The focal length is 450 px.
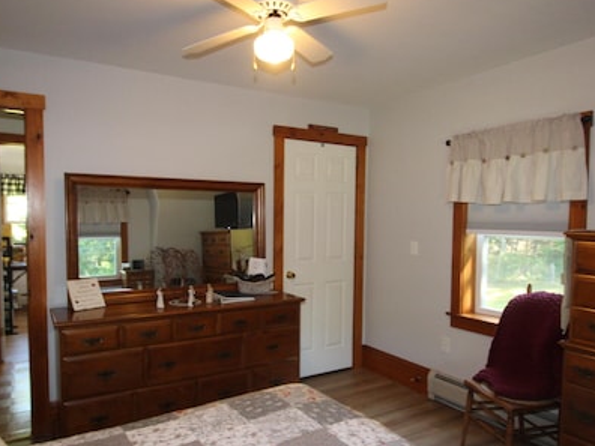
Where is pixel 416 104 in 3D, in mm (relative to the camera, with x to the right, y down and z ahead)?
(968, -958, 3751)

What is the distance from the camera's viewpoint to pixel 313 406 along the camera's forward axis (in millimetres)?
1856

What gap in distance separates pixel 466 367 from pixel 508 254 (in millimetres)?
879

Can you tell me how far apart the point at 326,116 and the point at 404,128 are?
68cm

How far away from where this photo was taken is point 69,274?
2953mm

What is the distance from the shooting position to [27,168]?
2835mm

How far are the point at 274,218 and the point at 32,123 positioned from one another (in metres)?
1.83

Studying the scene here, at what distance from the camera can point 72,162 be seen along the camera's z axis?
2998mm

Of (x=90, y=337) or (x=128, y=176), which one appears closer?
(x=90, y=337)

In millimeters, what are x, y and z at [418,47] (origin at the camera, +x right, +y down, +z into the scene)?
(716, -1039, 2761)

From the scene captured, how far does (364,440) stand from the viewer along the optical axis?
157 cm

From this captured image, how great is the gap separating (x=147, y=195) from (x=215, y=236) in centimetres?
59

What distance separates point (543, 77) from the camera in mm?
2896

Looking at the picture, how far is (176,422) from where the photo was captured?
1684 millimetres

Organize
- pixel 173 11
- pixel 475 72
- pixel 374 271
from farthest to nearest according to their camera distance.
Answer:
pixel 374 271 > pixel 475 72 > pixel 173 11

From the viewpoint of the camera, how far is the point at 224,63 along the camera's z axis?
306 centimetres

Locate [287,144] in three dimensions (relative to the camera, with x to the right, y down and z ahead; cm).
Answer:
(-9, -65, 384)

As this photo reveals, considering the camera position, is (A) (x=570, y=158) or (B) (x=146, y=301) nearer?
(A) (x=570, y=158)

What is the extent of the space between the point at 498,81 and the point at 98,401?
3282 mm

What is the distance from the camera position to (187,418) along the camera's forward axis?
5.66 feet

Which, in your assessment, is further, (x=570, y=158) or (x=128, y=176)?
(x=128, y=176)

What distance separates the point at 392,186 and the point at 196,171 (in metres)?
1.70

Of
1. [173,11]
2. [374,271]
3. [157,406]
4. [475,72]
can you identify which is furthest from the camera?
[374,271]
